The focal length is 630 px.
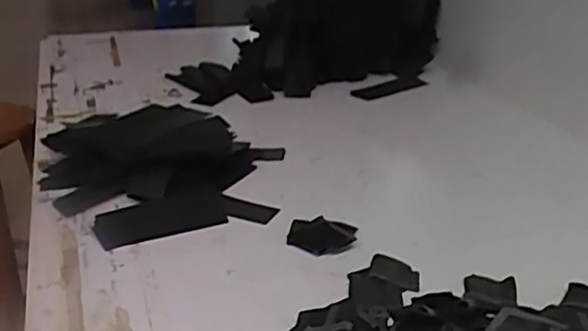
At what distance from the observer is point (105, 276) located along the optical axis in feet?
2.248

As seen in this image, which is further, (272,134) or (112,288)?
(272,134)

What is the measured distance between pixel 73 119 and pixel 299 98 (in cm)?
43.3

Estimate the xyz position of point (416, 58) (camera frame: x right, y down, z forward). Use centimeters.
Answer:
(27.4, -24.0, 140.2)

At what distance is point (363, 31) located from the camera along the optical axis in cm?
132.9

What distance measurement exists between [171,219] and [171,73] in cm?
72.0

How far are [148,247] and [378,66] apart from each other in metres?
0.800

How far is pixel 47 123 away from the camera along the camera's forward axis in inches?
45.54

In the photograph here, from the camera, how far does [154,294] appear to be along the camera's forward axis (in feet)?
2.164

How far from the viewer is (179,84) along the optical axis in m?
1.420

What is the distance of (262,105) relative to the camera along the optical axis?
49.37 inches

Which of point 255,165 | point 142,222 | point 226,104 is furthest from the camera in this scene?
point 226,104

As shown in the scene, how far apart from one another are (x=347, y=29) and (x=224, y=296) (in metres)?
0.797

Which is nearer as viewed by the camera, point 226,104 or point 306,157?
point 306,157

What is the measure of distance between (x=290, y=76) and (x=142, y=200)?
53.7 centimetres

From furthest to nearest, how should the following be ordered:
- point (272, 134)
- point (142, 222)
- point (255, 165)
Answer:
1. point (272, 134)
2. point (255, 165)
3. point (142, 222)

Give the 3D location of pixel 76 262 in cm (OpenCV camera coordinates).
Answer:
(-24.8, 11.1, 71.2)

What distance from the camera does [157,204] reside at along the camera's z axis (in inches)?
31.59

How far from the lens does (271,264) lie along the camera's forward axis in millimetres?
701

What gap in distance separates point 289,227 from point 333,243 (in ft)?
0.214

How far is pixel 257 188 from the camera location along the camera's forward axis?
903 millimetres

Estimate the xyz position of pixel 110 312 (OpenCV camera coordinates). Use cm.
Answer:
(-18.5, 14.8, 63.0)

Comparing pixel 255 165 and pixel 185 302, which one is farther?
pixel 255 165
